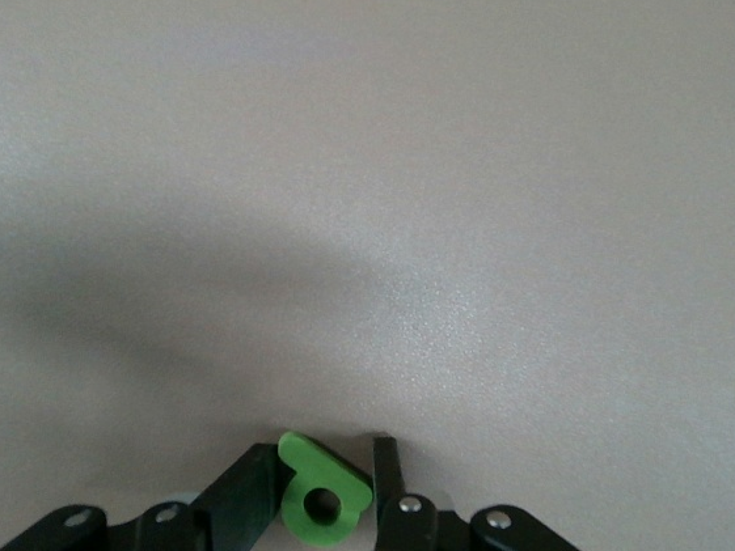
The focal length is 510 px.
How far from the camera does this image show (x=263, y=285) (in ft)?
0.51

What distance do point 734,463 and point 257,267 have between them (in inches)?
6.84

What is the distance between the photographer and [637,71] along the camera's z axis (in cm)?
17.5

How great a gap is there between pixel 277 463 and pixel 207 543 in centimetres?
4.4

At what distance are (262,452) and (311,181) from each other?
0.272 feet

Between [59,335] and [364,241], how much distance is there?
0.313 ft

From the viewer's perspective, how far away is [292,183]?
15.8cm

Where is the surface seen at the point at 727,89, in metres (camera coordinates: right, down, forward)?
(0.126, -0.065, 0.180)

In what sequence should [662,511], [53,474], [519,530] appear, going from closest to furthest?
[519,530], [53,474], [662,511]

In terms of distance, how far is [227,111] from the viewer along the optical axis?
0.16m

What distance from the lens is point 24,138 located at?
14.7 cm

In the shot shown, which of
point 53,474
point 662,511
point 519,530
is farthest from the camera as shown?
point 662,511

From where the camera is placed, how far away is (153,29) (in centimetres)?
15.4

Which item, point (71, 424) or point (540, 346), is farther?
point (540, 346)

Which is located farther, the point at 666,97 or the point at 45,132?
the point at 666,97

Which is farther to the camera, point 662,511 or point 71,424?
point 662,511

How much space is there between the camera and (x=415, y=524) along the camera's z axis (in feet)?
0.36

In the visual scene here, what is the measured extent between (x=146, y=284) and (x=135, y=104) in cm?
5.5

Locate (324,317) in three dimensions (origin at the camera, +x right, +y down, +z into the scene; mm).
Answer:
(-13, 13, 157)

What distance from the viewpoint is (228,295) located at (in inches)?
6.04

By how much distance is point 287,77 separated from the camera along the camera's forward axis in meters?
0.16

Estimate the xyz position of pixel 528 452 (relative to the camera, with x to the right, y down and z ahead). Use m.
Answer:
(0.052, 0.057, 0.164)

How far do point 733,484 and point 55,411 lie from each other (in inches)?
8.67
